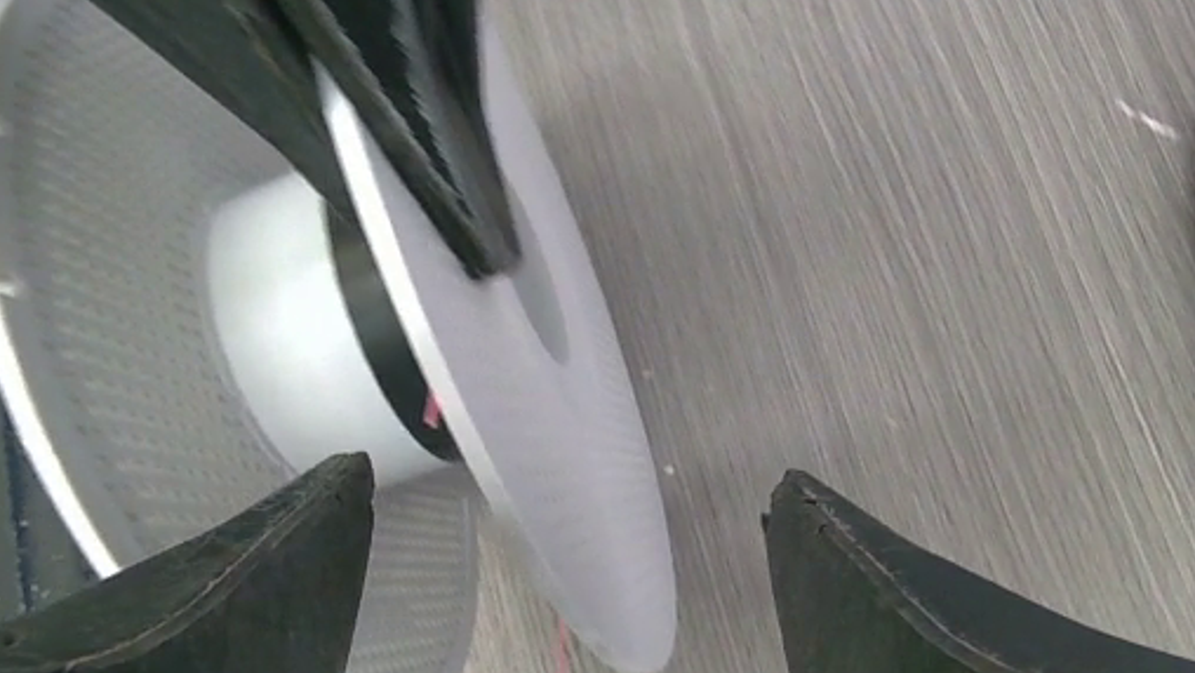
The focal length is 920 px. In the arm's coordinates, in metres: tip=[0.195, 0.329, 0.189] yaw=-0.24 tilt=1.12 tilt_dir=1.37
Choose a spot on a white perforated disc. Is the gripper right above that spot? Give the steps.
White perforated disc: at (99, 163)
Going straight down, the gripper lands at: (573, 496)
Offset right in the image ≈ -0.088 m
Offset up in the image ≈ 0.060 m
Image right, in the arm's axes = (cos(yaw), sin(yaw)) = (cos(-0.24), sin(-0.24)) = (0.971, -0.238)
Image up, in the arm's axes = (-sin(yaw), cos(yaw)) = (0.238, 0.971)
Move = offset right × image right + offset up × image up = -0.088 × (0.971, -0.238) + 0.060 × (0.238, 0.971) = (-0.071, 0.079) m
Goal = tip + move = (0.195, 0.329) + (-0.071, 0.079) = (0.124, 0.408) m
Distance to move = √((-0.071)² + 0.079²) = 0.106 m
Lined up (within 0.02 m)? 0.106 ≥ 0.02, so no
